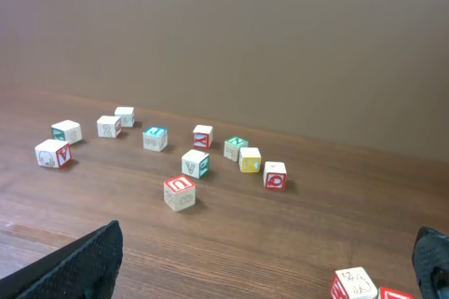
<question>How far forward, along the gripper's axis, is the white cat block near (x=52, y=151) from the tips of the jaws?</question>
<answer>Something like 0.299 meters.</answer>
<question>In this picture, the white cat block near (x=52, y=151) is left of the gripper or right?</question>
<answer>That's left.</answer>
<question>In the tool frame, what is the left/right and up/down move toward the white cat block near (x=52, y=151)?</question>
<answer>The gripper should go 0.307 meters to the left and 0.131 meters down.</answer>
